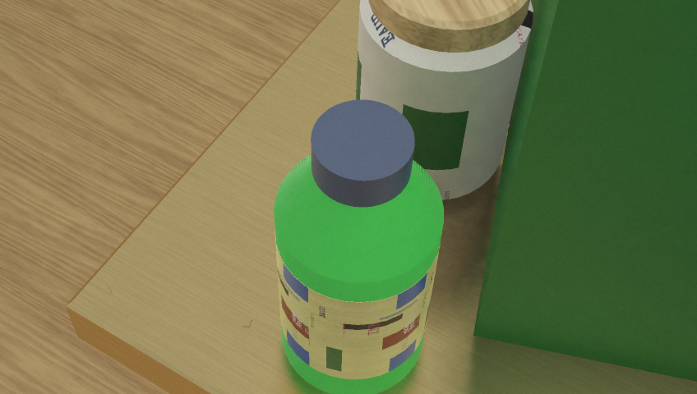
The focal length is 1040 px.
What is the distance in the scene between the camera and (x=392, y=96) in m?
0.381

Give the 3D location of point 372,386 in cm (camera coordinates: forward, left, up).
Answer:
(37.4, -0.9, -6.8)

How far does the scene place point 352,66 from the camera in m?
0.474

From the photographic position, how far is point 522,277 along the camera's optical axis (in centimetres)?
35.6

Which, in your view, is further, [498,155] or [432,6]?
[498,155]

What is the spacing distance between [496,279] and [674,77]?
4.56 inches

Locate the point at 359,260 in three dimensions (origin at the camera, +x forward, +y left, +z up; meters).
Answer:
(0.310, -0.003, -0.019)

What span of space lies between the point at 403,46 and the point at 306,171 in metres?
0.072

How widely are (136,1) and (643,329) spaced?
1542 millimetres

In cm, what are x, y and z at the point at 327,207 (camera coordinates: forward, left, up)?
(30.7, 0.6, -0.3)

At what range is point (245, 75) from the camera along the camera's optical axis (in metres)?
1.690

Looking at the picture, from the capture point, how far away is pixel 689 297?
34.4 centimetres

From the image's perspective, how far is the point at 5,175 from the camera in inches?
61.53

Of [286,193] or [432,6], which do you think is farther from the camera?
[432,6]

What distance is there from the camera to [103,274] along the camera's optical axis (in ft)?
1.336

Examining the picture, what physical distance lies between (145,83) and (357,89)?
131.5 cm

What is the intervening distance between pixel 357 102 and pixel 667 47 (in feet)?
0.301

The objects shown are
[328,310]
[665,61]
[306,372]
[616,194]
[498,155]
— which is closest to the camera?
[665,61]

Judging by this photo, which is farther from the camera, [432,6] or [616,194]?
[432,6]

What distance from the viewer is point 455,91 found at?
14.55 inches

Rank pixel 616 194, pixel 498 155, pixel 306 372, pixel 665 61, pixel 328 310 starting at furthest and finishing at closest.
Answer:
pixel 498 155 > pixel 306 372 > pixel 328 310 > pixel 616 194 > pixel 665 61

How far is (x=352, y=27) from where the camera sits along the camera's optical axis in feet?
1.603

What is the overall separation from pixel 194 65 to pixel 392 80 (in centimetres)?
136.4
